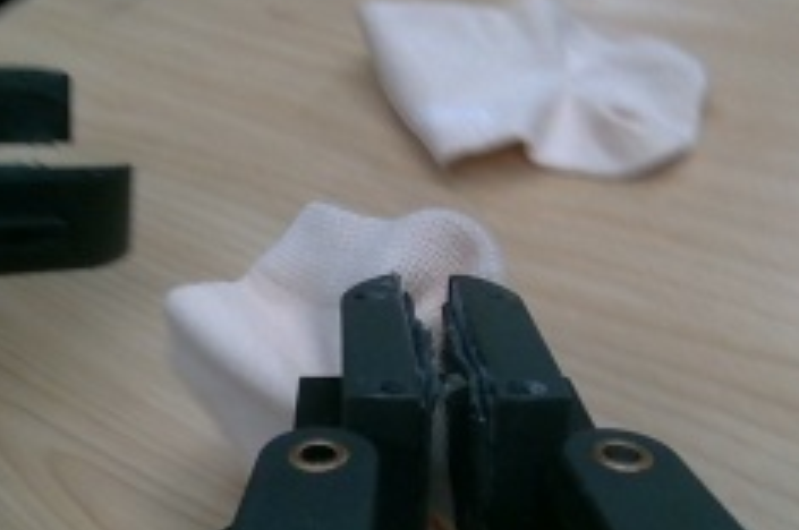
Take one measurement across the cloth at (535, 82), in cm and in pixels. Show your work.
True size: about 11.8 cm
Edge pixels: (377, 72), (707, 94)
Apparent size = sqrt((707 - 377)^2 + (94 - 72)^2) = 331 px
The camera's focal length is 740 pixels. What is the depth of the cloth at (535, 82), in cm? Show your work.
Depth = focal length * true size / apparent size = 740 * 11.8 / 331 = 26.4 cm
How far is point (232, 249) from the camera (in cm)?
25.9
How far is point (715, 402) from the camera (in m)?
0.191
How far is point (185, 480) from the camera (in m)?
0.202
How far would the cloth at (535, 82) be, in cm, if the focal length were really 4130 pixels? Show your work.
Depth = focal length * true size / apparent size = 4130 * 11.8 / 331 = 147.2 cm
